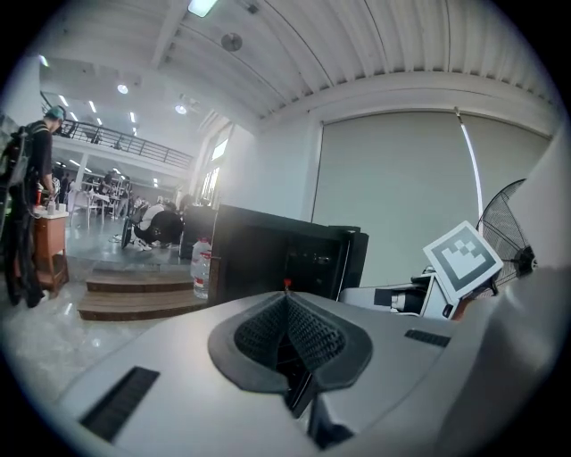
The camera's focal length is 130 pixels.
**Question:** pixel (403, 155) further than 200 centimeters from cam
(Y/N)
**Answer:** N

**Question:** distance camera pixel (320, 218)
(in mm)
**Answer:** 1721 millimeters

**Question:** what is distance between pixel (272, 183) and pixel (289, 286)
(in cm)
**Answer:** 170.1 centimeters

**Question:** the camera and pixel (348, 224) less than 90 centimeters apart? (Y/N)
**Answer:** N

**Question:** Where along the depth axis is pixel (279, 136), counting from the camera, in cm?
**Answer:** 200.8 centimeters

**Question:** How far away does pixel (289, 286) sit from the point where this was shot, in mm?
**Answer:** 530 millimeters

